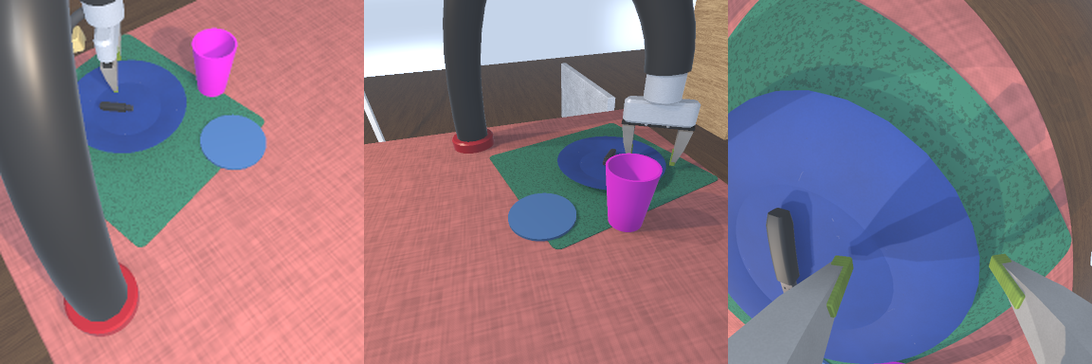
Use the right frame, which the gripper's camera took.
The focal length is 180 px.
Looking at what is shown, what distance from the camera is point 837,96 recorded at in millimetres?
70

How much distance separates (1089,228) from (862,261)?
5.318ft

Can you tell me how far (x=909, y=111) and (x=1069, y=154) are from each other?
1.145 meters

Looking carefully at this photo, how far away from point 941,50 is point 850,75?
0.140 ft

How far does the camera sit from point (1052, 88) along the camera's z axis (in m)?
0.690

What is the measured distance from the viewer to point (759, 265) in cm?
8.4

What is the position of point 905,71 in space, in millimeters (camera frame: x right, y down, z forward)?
(-2, -47, 69)

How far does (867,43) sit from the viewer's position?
66 mm

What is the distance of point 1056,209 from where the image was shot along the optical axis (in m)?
0.085

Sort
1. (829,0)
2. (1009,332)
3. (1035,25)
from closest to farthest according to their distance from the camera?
(829,0) < (1009,332) < (1035,25)

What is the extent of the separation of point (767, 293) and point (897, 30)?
0.599 feet

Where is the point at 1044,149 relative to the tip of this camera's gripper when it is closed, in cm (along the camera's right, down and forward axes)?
(6.5, -5.5, 0.2)

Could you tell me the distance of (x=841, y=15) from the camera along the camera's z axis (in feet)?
0.199

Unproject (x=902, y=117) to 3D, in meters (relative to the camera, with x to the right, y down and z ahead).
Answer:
(-0.003, -0.027, 0.073)

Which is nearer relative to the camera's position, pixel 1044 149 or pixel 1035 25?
pixel 1044 149

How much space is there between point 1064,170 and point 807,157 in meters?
1.168

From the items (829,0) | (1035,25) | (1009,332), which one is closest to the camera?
(829,0)

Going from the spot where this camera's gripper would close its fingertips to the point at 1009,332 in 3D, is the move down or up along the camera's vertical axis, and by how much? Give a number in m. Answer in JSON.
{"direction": "down", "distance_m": 0.102}

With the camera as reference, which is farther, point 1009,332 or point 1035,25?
point 1035,25

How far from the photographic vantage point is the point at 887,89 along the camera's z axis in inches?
2.79

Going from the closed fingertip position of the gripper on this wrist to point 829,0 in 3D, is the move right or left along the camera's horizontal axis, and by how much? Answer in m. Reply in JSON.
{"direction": "left", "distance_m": 0.049}

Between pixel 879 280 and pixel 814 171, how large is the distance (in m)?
0.062

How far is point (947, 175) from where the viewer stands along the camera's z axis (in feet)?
0.260

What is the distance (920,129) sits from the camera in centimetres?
7.5

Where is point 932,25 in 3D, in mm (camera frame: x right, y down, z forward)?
(11, -75, 65)

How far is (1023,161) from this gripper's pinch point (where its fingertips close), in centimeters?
6.9
